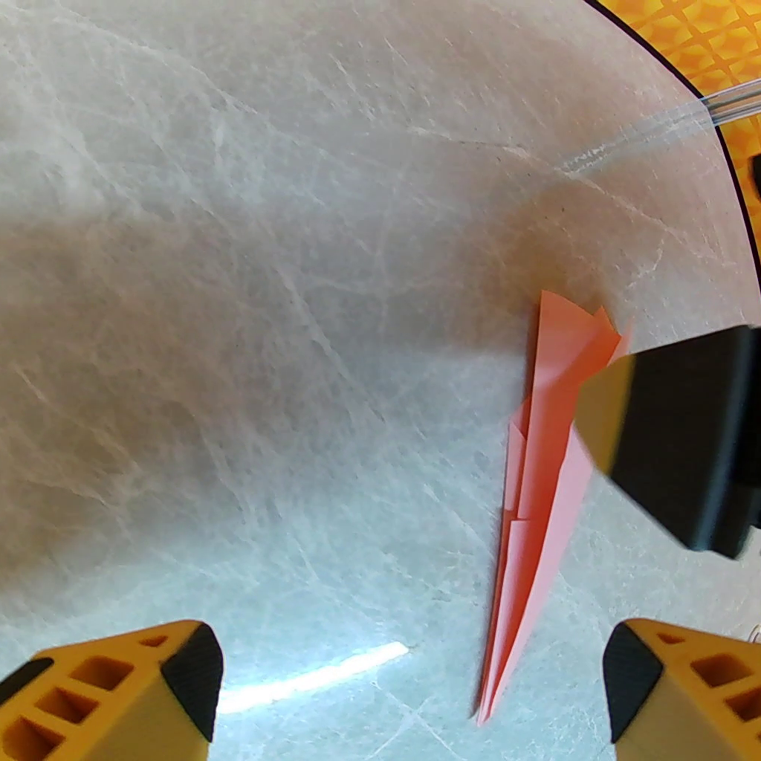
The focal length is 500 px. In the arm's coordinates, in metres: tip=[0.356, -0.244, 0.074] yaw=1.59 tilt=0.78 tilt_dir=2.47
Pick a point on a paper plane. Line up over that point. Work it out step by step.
Paper plane: pixel (541, 461)
Spot straight below the gripper: (261, 566)
Gap right in the image ~ 0.124 m
Gap up in the image ~ 0.031 m
Image right, in the arm's axes = (cos(yaw), sin(yaw)) = (cos(1.59), sin(1.59)) = (-0.019, 1.000)
Image up, in the arm's axes = (-sin(yaw), cos(yaw)) = (-1.000, -0.019)
Move = gap right * image right + gap up * image up = 0.124 * (-0.019, 1.000) + 0.031 * (-1.000, -0.019) = (-0.033, 0.123) m
Goal = tip + move = (0.356, -0.244) + (-0.033, 0.123) = (0.323, -0.121) m
Distance to move = sqrt((-0.033)**2 + 0.123**2) = 0.127 m
Lined up to begin with (within 0.02 m)? 0.127 >= 0.02, so no
